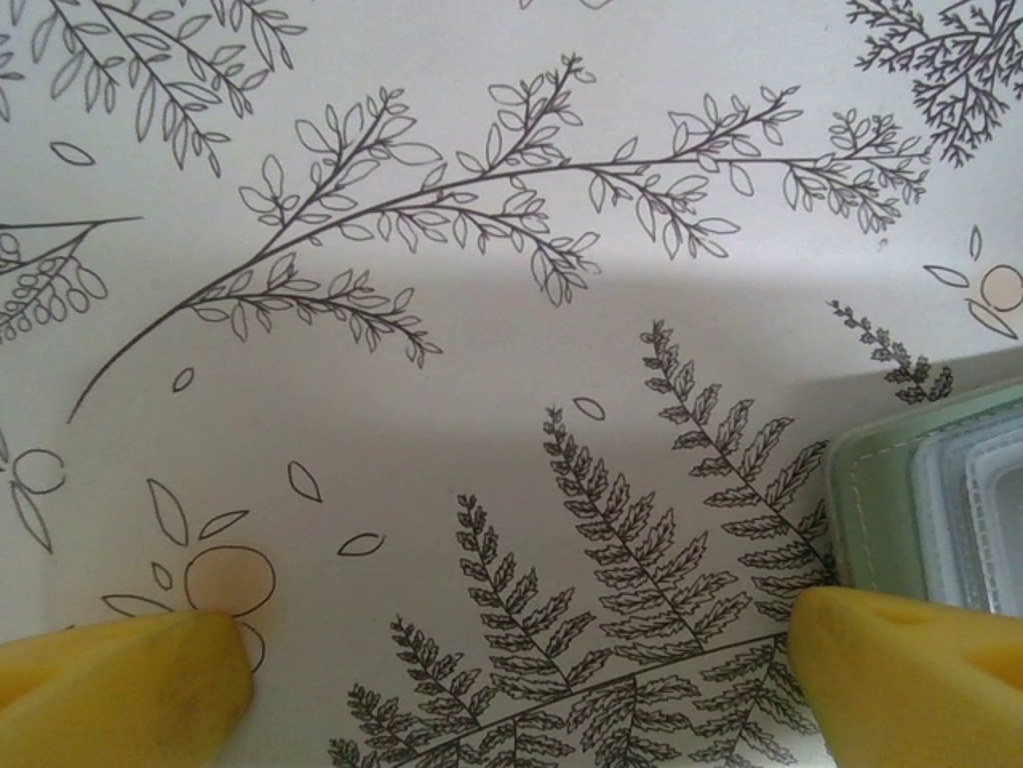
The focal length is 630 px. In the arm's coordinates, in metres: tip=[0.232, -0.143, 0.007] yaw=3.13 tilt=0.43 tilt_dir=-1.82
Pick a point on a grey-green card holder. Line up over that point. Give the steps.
Grey-green card holder: at (935, 488)
Spot straight below the gripper: (528, 613)
Error right in the image: about 0.059 m
Error up in the image: about 0.019 m
Image right, in the arm's axes = (cos(yaw), sin(yaw)) = (cos(3.13), sin(3.13)) = (-1.000, 0.012)
Image up, in the arm's axes = (-sin(yaw), cos(yaw)) = (-0.012, -1.000)
Move = error right * image right + error up * image up = 0.059 * (-1.000, 0.012) + 0.019 * (-0.012, -1.000) = (-0.059, -0.018) m
New position = tip + move = (0.232, -0.143) + (-0.059, -0.018) = (0.173, -0.161) m
Length of the move = sqrt((-0.059)^2 + (-0.018)^2) = 0.062 m
Lined up before the move (within 0.02 m)? 0.062 >= 0.02, so no
